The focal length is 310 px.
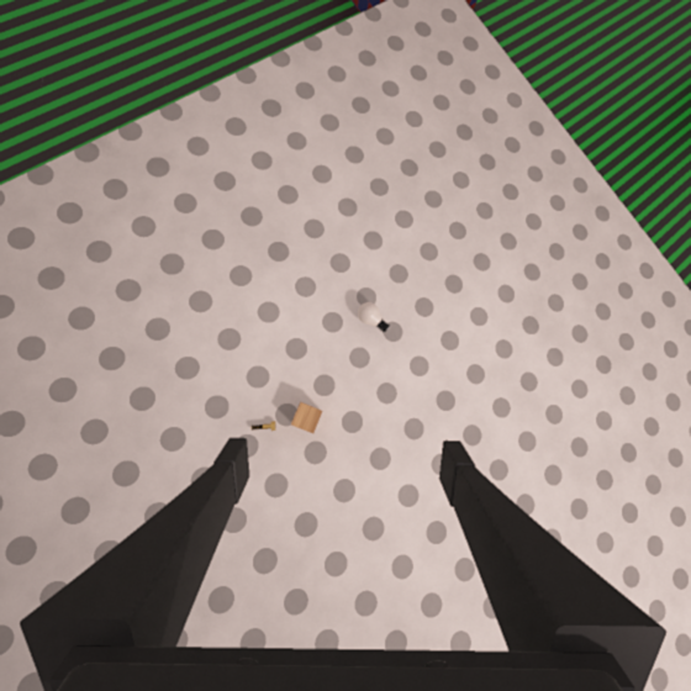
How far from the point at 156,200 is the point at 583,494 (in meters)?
0.65

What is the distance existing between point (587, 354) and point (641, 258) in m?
0.19

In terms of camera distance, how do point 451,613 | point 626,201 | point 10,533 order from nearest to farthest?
1. point 10,533
2. point 451,613
3. point 626,201

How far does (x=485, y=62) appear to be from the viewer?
0.49 meters

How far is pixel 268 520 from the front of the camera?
348 millimetres

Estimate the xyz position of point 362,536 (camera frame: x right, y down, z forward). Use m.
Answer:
(0.019, 0.219, 0.362)

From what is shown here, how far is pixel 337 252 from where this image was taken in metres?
0.40

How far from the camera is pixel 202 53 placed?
3.515 ft

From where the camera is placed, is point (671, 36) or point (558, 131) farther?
point (671, 36)

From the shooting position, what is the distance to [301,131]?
0.42 m

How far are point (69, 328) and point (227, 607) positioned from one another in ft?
1.12

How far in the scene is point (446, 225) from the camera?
43.6 cm

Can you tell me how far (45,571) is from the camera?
1.012 feet

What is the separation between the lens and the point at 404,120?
0.45 meters

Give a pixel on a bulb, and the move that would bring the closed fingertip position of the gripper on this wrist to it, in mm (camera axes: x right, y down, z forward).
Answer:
(372,316), offset (32, -82, 243)

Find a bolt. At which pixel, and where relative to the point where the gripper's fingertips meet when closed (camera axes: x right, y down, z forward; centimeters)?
(268, 426), offset (-8.6, 4.4, 22.3)

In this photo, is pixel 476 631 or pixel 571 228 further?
pixel 571 228

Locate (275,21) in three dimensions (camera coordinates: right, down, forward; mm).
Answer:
(-251, -1168, 1135)

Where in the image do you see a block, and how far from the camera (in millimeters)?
(306,417), 344 millimeters

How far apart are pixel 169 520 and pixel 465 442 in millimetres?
378
